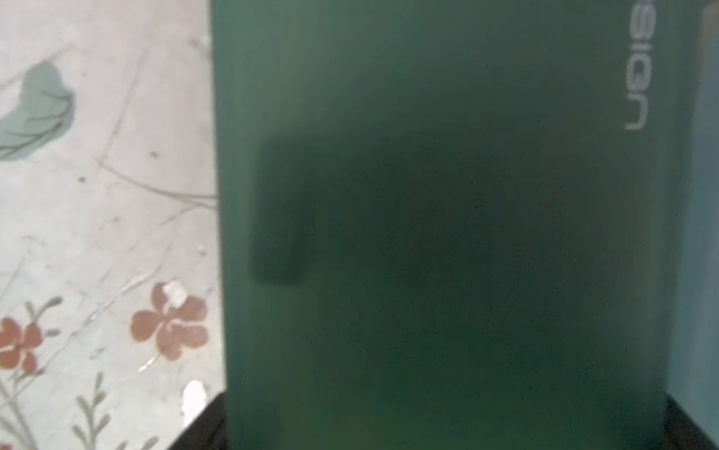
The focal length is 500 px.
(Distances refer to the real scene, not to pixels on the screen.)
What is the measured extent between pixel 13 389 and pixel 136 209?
0.168 ft

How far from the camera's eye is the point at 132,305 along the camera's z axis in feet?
0.401

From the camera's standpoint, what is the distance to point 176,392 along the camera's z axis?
12.6cm

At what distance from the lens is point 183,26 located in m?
0.102

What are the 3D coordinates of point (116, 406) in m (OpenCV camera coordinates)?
(-0.053, 0.037, 0.130)

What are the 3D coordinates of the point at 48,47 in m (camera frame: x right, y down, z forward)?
(-0.063, -0.035, 0.109)

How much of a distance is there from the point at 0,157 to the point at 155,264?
0.126 feet

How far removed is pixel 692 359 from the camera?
0.320 ft

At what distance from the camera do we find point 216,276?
0.117 meters

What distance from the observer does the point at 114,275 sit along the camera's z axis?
0.121m

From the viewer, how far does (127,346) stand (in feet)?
0.411

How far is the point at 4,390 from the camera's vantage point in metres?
0.134

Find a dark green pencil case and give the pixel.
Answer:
[449,74]
